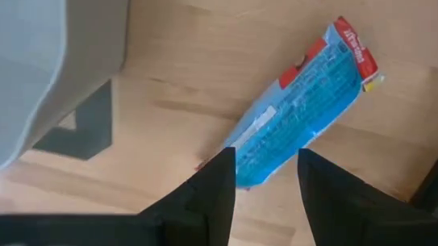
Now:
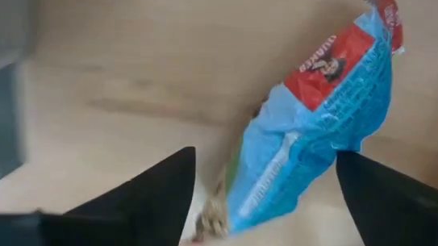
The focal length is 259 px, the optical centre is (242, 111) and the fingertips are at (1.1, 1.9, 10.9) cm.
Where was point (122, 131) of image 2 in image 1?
[175, 123]
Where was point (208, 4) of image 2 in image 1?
[236, 36]
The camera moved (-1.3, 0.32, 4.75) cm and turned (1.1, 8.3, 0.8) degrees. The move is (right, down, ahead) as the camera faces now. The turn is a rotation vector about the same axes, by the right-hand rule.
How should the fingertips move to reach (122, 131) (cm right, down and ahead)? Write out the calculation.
Match in image 1: (175, 123)
Lens distortion: small, but the point shifts too little to triangulate reliably
Estimated depth ≈ 13.0 cm
Right of the camera = (x − centre x) × depth / focal length = (122 − 242) × 13.0 / 259 = -6.0 cm
Down from the camera = (y − centre y) × depth / focal length = (131 − 111) × 13.0 / 259 = 1.0 cm
Offset = (right, down, depth) − fingertips = (-6.0, 1.0, 13.0) − (1.1, 1.9, 10.9) = (-7.1, -0.9, 2.1) cm
Between the fingers? no
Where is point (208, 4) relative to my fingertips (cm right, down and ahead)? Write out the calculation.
Match in image 1: (236, 36)
Lens distortion: small
With the camera's turn undone = (236, 36) rotated by (-1.1, -8.3, -0.8) degrees = (197, 41)
Shift in y = 41 − 4 = 37 px
Pixels from centre = 41 − 111 = -70 px
Depth = (focal length × move down − pixels from centre × move ahead) / shift = (259 × 0.32 − (-70) × 4.75) / 37 = (82.88 − (-332.5)) / 37 = 415.38 / 37 = 11.2 cm
Right of the camera = (x − centre x) × depth / focal length = (208 − 242) × 11.2 / 259 = -1.5 cm
Down from the camera = (y − centre y) × depth / focal length = (4 − 111) × 11.2 / 259 = -4.6 cm
Offset = (right, down, depth) − fingertips = (-1.5, -4.6, 11.2) − (1.1, 1.9, 10.9) = (-2.6, -6.5, 0.3) cm
Between the fingers? no
